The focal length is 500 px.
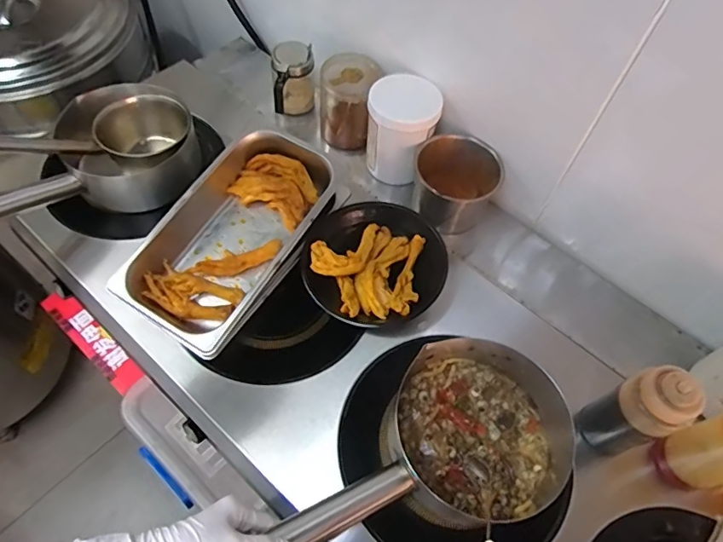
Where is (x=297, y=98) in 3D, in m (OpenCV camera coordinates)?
(-0.117, -0.315, 0.905)

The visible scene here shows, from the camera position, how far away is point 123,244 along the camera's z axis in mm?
803

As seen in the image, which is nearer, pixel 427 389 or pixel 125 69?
pixel 427 389

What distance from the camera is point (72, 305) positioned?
100.3 centimetres

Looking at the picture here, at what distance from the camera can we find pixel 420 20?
4.476 ft

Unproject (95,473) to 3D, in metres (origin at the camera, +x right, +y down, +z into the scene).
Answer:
(-0.741, 0.565, 1.385)

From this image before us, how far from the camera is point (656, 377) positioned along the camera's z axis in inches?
20.60

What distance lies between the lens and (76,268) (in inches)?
32.23

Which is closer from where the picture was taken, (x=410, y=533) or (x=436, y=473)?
(x=436, y=473)

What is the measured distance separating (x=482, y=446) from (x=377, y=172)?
18.42 inches

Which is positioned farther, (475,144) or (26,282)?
(26,282)

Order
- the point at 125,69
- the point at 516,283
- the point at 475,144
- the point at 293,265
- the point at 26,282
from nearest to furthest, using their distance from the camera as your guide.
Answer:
the point at 293,265
the point at 475,144
the point at 516,283
the point at 125,69
the point at 26,282

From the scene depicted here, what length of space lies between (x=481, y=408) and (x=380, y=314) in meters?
0.177

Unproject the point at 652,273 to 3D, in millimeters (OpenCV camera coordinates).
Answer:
(446, 5, 760)

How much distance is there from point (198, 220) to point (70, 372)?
101.7 cm

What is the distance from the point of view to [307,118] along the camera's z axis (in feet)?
3.121

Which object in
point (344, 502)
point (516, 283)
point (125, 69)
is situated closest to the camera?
point (344, 502)

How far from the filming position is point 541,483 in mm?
601

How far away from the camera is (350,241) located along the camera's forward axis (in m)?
0.732

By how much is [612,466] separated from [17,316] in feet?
4.325

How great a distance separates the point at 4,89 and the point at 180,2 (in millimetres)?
477

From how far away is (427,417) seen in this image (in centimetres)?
61.9

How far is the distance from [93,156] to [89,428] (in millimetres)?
967
